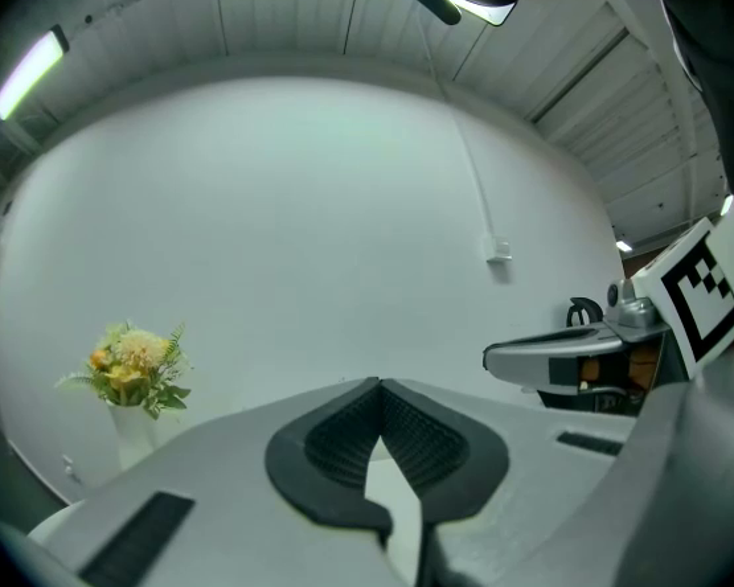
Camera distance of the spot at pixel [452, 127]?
68.3 cm
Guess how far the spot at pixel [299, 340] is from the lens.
44.9 cm
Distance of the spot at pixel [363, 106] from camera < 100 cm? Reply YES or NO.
YES
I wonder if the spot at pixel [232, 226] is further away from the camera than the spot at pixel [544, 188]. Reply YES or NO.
NO
